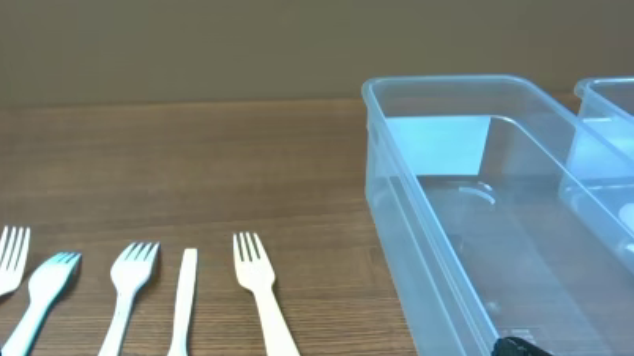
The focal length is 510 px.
1. Need to know the nearer one: the spot at (395, 85) or the spot at (273, 3).
(A) the spot at (395, 85)
(B) the spot at (273, 3)
A
2. Say whether the spot at (93, 328) sits closer to the lens than the spot at (319, 276) does.
(A) No
(B) Yes
B
3. Let me know the depth of the spot at (14, 317).
(A) 21cm
(B) 31cm
B
